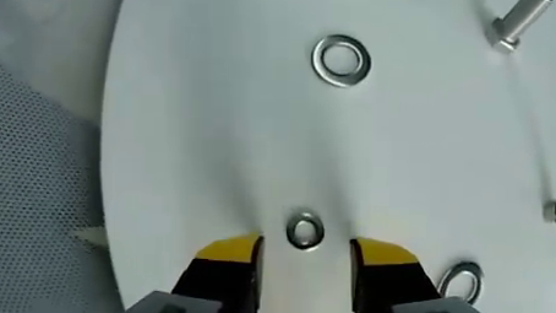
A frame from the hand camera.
Hey, how wide's the small washer at pixel (306, 230)? Reply in plain English.
Answer: The estimated width of the small washer at pixel (306, 230) is 1.9 centimeters.
From where the camera stands, is the small washer at pixel (306, 230) or the large washer at pixel (342, 60) closer? Reply in plain English.
Answer: Between the small washer at pixel (306, 230) and the large washer at pixel (342, 60), the one more in the foreground is the small washer.
Could you tell me how far apart the small washer at pixel (306, 230) and the large washer at pixel (342, 60) really are? Reply in plain English.
Answer: In the real scene, the small washer at pixel (306, 230) and the large washer at pixel (342, 60) are separated by 9.6 centimeters, point to point.
